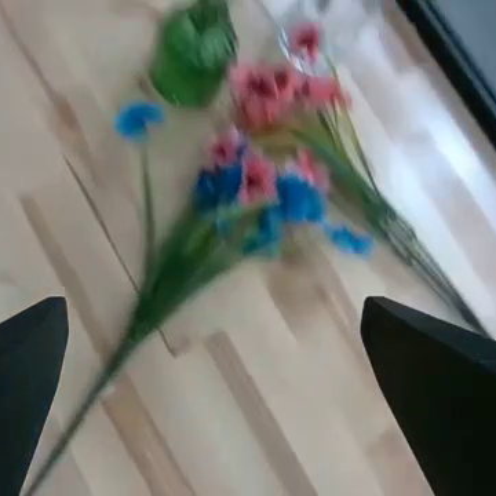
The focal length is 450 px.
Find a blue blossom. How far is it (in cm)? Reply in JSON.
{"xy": [141, 115], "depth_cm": 35.8}
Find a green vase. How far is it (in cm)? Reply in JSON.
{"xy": [196, 46], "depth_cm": 31.7}
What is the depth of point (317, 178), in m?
0.357
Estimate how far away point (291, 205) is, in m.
0.301
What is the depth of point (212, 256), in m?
0.317
